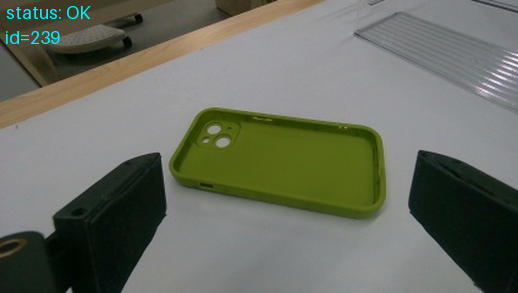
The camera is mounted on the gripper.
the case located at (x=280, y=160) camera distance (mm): 207
